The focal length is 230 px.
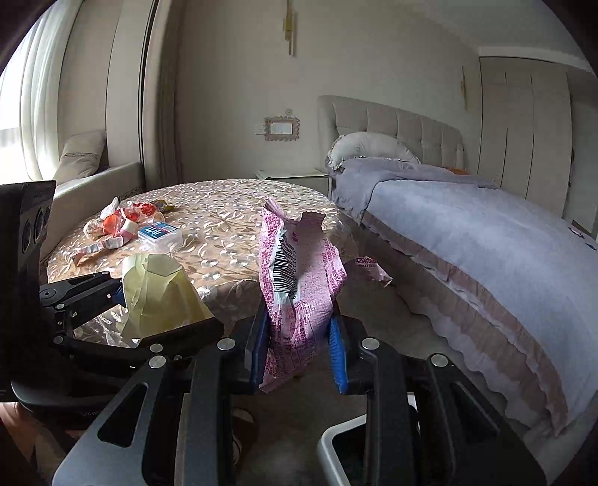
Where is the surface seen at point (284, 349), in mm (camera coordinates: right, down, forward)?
(-7, 47, 98)

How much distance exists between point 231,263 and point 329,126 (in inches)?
63.88

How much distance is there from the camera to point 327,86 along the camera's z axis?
1.531 metres

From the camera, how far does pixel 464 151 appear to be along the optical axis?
86.59 inches

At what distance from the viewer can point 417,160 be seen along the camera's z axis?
1720mm

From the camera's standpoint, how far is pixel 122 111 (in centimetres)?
86.9

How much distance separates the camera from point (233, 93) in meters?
1.376

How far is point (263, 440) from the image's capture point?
46.8 centimetres

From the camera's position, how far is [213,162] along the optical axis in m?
1.568

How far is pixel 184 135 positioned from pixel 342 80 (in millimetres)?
1345

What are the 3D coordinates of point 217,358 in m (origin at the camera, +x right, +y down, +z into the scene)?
(-0.027, 0.038, 0.068)

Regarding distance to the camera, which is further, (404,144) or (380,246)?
(404,144)

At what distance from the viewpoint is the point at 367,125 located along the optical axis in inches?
65.75

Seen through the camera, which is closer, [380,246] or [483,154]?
[380,246]

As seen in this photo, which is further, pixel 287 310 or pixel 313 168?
pixel 313 168

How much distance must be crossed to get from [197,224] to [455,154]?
2774 mm

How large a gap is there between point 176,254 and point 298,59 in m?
1.821

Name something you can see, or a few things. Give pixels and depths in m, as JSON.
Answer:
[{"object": "pink snack wrapper", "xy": [299, 269], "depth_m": 0.112}]
